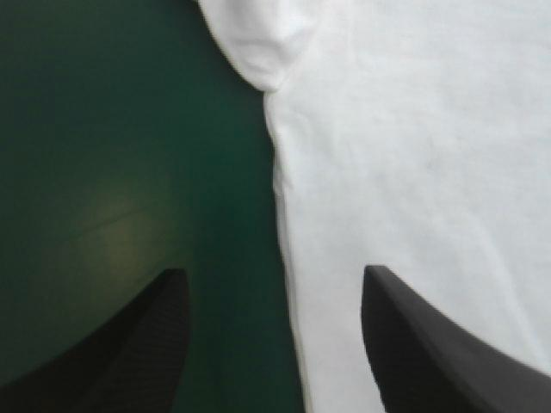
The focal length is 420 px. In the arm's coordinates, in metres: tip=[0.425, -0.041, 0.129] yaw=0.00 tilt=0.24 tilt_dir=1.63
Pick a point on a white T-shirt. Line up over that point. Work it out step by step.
White T-shirt: pixel (408, 107)
Spot straight below the gripper: (277, 250)
Error right in the image ≈ 0.050 m
Error up in the image ≈ 0.053 m
Image right, in the arm's axes = (cos(yaw), sin(yaw)) = (cos(0.00), sin(0.00)) = (1.000, 0.000)
Image up, in the arm's axes = (-sin(yaw), cos(yaw)) = (0.000, 1.000)
Move = error right × image right + error up × image up = 0.050 × (1.000, 0.000) + 0.053 × (0.000, 1.000) = (0.050, 0.053) m
New position = tip + move = (0.425, -0.041) + (0.050, 0.053) = (0.475, 0.012) m
Length of the move = √(0.050² + 0.053²) = 0.073 m
Lined up before moving (within 0.02 m)? 0.073 ≥ 0.02, so no
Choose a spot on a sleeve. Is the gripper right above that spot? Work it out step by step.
Sleeve: pixel (263, 34)
Spot straight below the gripper: (277, 250)
Error right in the image ≈ -0.003 m
Error up in the image ≈ 0.081 m
Image right, in the arm's axes = (cos(yaw), sin(yaw)) = (cos(0.00), sin(0.00)) = (1.000, 0.000)
Image up, in the arm's axes = (-sin(yaw), cos(yaw)) = (0.000, 1.000)
Move = error right × image right + error up × image up = -0.003 × (1.000, 0.000) + 0.081 × (0.000, 1.000) = (-0.003, 0.081) m
New position = tip + move = (0.425, -0.041) + (-0.003, 0.081) = (0.422, 0.040) m
Length of the move = √((-0.003)² + 0.081²) = 0.081 m
Lined up (within 0.02 m)? 0.081 ≥ 0.02, so no
